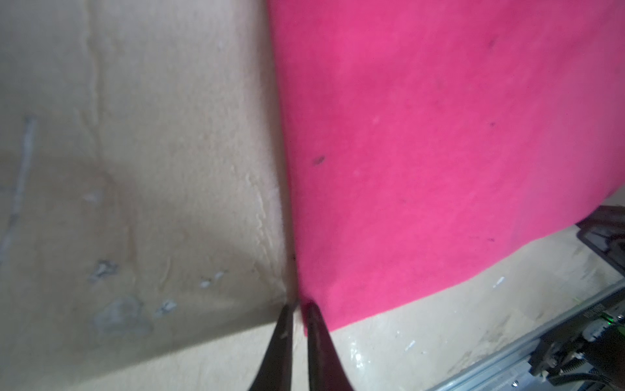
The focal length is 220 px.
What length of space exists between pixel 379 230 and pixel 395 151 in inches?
1.30

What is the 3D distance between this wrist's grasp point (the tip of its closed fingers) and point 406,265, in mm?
57

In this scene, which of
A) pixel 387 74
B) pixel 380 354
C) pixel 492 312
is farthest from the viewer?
pixel 492 312

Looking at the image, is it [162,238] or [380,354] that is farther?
[380,354]

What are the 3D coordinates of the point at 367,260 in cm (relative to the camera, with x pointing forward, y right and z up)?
(9.8, 3.0, -3.0)

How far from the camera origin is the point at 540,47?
0.075 metres

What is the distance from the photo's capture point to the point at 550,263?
0.180 metres

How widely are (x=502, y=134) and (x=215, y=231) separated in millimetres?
116

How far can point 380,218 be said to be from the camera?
0.088 meters

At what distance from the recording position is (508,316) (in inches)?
7.61

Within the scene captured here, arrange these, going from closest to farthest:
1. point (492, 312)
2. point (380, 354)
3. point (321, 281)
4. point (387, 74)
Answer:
point (387, 74), point (321, 281), point (380, 354), point (492, 312)

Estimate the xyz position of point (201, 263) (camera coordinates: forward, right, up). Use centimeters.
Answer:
(7.8, -3.6, -2.5)

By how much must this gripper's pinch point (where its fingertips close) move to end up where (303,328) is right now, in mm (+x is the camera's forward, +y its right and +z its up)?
(14, 2, -13)

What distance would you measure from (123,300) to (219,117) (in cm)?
6.7

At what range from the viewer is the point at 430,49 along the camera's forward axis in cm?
6.2

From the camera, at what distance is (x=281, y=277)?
3.63 inches

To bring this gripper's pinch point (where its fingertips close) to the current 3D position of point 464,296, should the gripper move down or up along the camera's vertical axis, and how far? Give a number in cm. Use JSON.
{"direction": "down", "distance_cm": 1.9}

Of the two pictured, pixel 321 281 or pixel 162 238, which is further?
pixel 321 281

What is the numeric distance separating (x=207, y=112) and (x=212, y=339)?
87mm

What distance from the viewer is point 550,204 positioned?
0.134 metres

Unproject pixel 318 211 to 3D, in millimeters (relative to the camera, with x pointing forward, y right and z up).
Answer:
(80, 6, -8)

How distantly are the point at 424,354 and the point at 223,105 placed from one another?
0.683ft

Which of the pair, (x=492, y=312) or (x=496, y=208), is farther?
(x=492, y=312)

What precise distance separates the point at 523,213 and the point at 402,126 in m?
0.116

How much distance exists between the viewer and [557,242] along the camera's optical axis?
16.8cm

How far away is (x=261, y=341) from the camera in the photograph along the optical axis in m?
0.103

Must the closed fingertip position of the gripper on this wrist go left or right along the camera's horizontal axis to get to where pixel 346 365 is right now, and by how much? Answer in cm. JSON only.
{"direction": "right", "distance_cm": 2.9}
